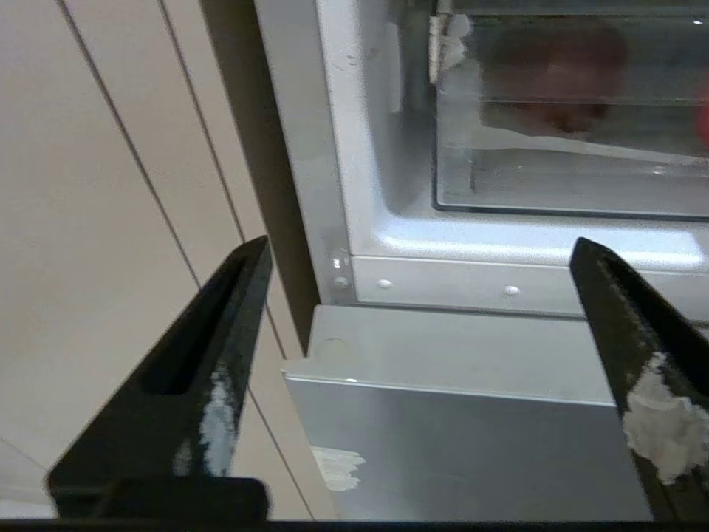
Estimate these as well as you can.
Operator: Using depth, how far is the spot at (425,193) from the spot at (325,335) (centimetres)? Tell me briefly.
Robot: About 11.4 cm.
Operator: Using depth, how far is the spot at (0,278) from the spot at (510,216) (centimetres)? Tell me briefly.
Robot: About 33.9 cm.
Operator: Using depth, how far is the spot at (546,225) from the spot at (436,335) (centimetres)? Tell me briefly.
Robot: About 9.9 cm.
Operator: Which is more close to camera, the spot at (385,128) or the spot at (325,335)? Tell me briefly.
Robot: The spot at (385,128) is in front.
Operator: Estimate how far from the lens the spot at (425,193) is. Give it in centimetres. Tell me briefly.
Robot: 30.9 cm or so.
